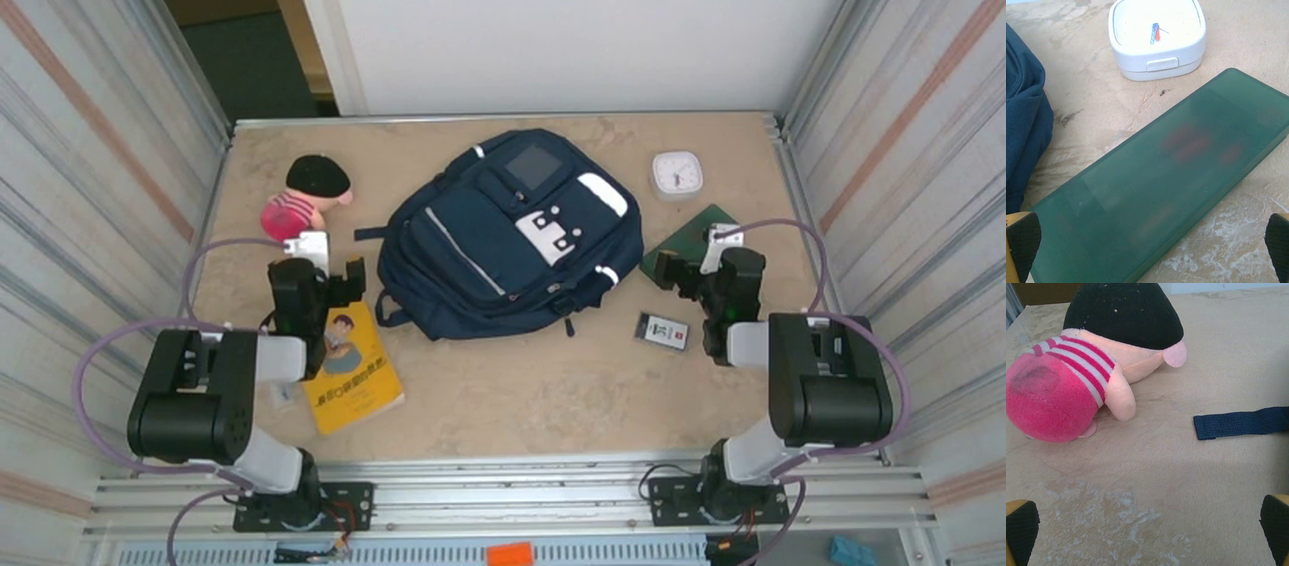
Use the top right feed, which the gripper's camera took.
Distance of the green case located at (1170,183) relative to the white clock located at (1157,35) (millimetres)?
148 mm
Distance of the point at (1124,61) relative to the point at (1083,75) (millimetres)?
58 mm
Distance of the point at (1072,20) relative to the point at (1152,194) (millimetres)?
295 mm
Distance of the point at (1111,72) relative to the point at (1270,39) (millimetres)?
176 mm
Give me the depth of the green case located at (1170,183). I need it in millimetres.
138 mm
What's the camera depth reading for the white clock located at (1157,35) (millimetres)?
217 mm
What is the distance between the camera and the point at (1066,255) (millimetres)?
120 mm
what is distance of the point at (1124,61) to the camera
I need it in millimetres.
218 mm
